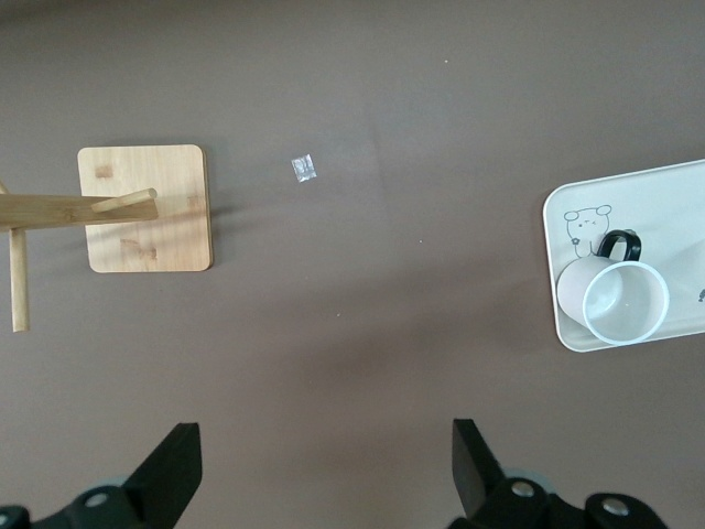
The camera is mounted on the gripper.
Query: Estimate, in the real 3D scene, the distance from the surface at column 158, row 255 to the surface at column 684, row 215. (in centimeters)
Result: 67.1 cm.
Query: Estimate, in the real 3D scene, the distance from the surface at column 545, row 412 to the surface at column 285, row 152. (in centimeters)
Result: 48.7 cm.
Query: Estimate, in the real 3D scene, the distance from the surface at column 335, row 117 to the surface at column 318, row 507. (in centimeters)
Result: 53.5 cm.
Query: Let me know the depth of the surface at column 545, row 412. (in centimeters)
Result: 57.6 cm.
